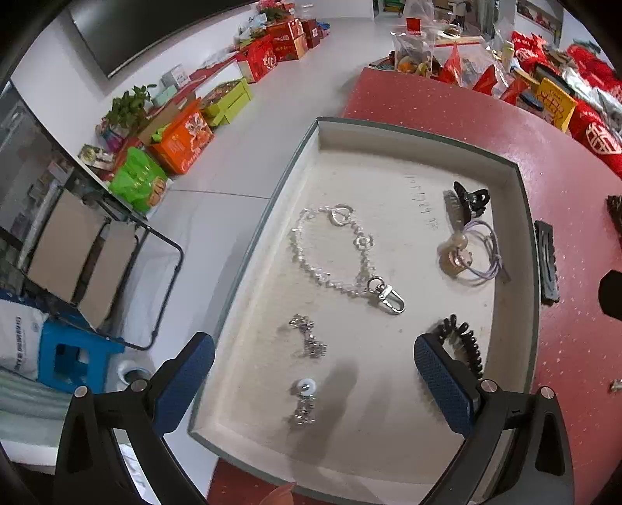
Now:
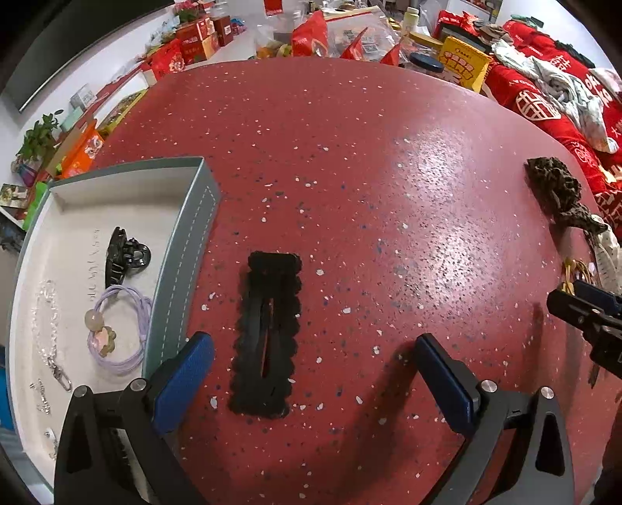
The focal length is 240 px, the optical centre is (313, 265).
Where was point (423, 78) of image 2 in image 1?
[550, 128]
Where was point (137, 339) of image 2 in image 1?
[487, 260]
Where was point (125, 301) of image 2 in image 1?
[472, 234]
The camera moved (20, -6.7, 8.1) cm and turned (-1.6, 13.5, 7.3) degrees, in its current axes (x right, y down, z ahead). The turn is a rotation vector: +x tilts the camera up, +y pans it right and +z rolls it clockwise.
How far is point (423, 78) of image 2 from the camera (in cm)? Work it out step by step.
Match in image 1: (550, 128)
Lens distortion: too large to triangulate
Depth by eye ≈ 21.6 cm
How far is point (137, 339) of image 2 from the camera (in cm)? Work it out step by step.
Match in image 1: (487, 260)
Lens distortion: too large to triangulate
Depth by eye ≈ 10.5 cm
